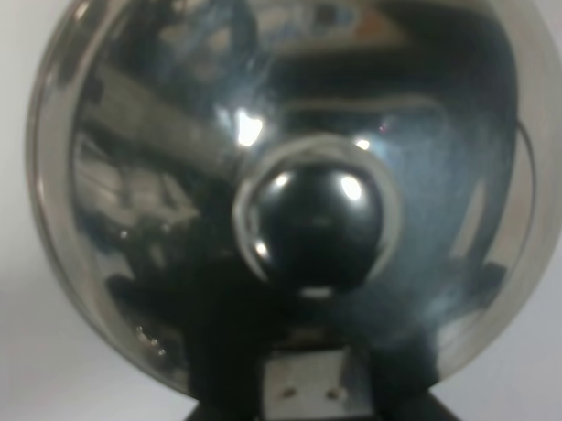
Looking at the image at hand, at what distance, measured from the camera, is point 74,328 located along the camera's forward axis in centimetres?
24.9

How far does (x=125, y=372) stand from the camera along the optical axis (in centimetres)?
29.1

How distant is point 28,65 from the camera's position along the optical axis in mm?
171

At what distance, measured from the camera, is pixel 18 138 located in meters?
0.183

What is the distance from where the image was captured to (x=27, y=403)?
0.256 m

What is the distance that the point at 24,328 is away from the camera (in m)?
0.229

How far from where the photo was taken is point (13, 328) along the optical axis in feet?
0.741

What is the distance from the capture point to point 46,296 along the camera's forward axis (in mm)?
229

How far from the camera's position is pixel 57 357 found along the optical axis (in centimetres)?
25.2
